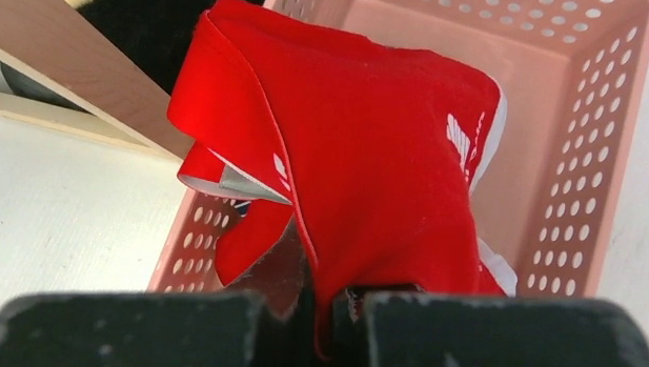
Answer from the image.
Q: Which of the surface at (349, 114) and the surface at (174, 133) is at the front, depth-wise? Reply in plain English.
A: The surface at (349, 114) is the nearer one.
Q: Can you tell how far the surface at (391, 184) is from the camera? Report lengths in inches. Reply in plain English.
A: Looks like 4.0 in.
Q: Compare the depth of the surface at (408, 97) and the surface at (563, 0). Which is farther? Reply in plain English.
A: The surface at (563, 0) lies farther out.
